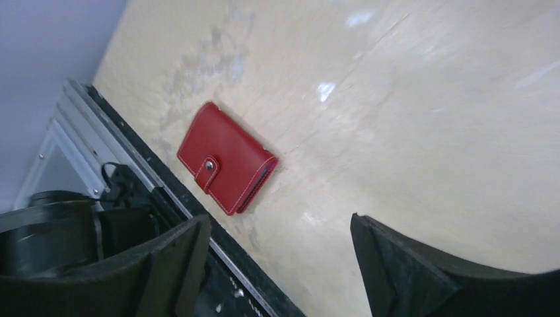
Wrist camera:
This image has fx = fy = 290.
Of point column 14, row 125 and point column 384, row 102, the one sitting further away is point column 14, row 125.
Relative to the camera, point column 290, row 177 sits at a depth of 27.6 cm.
The camera is separated from point column 349, row 112 by 25.4 cm.
Measured in 3D, the distance from point column 529, row 125 to point column 358, row 34 is 14.8 cm.
Of point column 436, row 219 and point column 358, row 34, the lower depth value goes to point column 436, row 219.
Point column 349, row 112 lies at a distance from point column 436, row 219 of about 11.2 cm.
